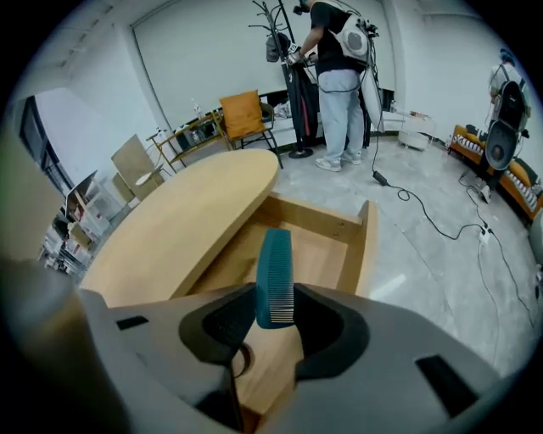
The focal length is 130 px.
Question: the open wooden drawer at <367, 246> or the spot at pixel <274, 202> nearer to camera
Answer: the open wooden drawer at <367, 246>

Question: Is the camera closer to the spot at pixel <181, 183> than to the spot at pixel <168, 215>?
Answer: no

